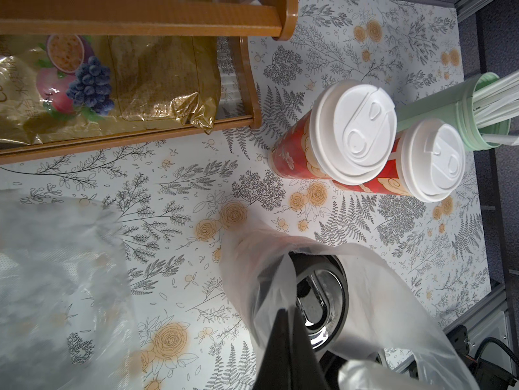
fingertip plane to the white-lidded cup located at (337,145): 114 mm
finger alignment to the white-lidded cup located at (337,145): 43 mm to the right / 40 mm up
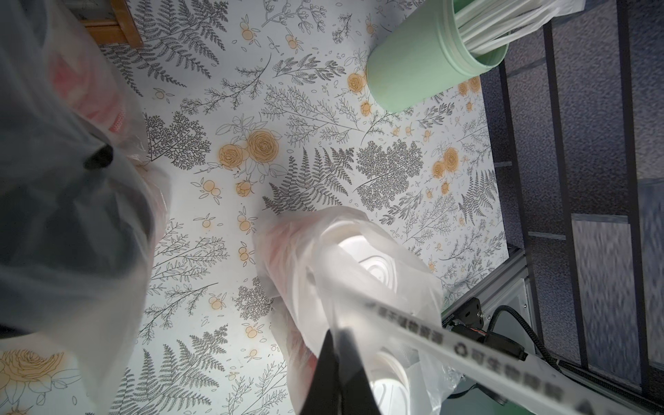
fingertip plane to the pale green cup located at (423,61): 253 mm
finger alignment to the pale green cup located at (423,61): 103 mm to the right / 107 mm up
